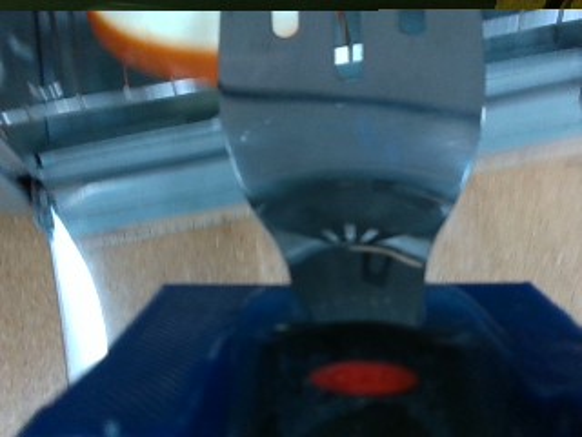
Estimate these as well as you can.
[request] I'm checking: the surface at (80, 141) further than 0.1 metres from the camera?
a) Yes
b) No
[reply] a
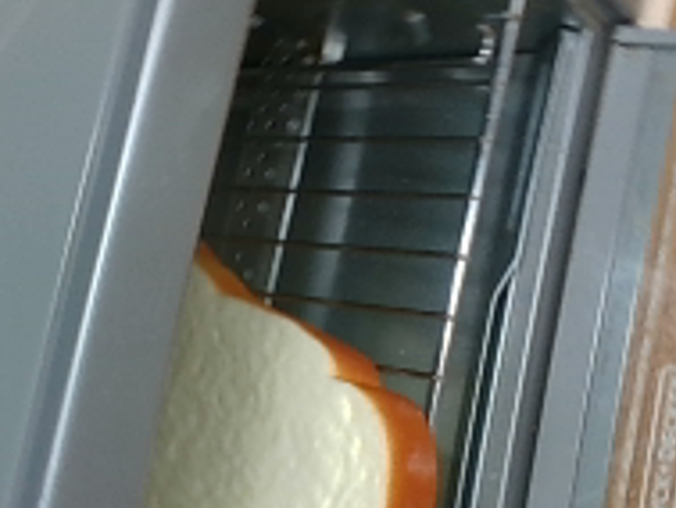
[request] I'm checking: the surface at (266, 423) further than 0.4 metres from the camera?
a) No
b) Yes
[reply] a
